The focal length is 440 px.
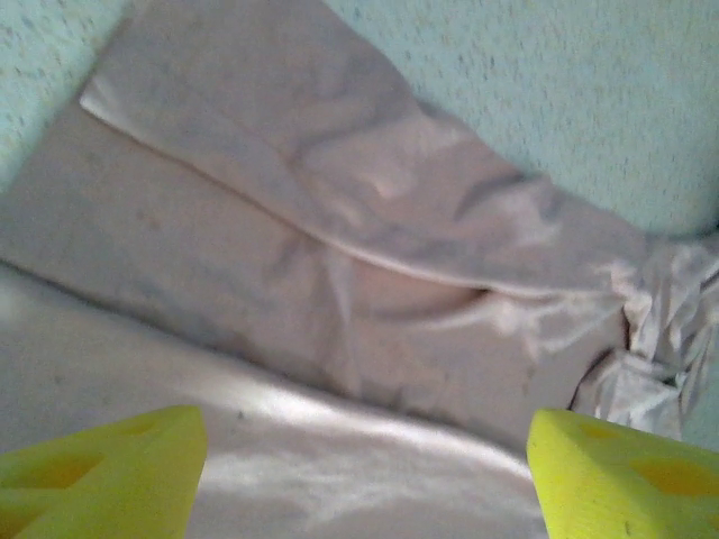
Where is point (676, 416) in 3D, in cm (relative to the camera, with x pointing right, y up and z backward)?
(34.5, -16.0, -46.9)

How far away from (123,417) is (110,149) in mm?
116

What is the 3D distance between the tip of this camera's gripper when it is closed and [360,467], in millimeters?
186

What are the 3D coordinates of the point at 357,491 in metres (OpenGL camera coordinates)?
(-0.001, -0.133, -0.261)

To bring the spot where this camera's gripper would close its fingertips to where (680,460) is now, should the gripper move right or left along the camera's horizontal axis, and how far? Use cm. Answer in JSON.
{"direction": "right", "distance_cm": 5.0}

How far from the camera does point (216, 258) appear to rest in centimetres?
20.5

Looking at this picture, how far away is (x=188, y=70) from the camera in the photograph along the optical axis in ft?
0.618

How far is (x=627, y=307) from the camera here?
378 millimetres

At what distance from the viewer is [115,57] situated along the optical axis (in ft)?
0.573

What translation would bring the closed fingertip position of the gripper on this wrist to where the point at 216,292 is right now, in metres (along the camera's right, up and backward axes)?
(-0.069, 0.023, -0.114)

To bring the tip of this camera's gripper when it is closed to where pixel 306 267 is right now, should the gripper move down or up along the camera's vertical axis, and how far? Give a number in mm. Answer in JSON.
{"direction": "up", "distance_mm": 35}

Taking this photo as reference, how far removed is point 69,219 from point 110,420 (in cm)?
8.8

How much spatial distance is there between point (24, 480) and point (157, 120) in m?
0.158

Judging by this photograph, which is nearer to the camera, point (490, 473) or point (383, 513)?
point (383, 513)

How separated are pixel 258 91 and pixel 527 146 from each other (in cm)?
18.9

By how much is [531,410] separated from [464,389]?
8.0cm

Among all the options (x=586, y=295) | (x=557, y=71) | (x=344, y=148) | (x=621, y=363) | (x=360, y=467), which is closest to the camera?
(x=344, y=148)

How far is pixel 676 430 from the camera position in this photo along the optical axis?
47.4cm

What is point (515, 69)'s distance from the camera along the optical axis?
285 mm

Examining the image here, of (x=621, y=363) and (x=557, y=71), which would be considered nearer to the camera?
(x=557, y=71)

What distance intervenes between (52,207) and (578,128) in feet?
1.095

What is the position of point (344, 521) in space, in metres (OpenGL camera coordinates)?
(-0.009, -0.151, -0.259)

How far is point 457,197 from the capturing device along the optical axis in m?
0.273

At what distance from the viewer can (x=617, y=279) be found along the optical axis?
363 mm

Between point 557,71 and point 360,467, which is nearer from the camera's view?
point 360,467

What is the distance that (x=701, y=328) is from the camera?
1.541 feet

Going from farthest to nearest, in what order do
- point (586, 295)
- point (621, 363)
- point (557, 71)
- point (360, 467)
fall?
point (621, 363), point (586, 295), point (557, 71), point (360, 467)
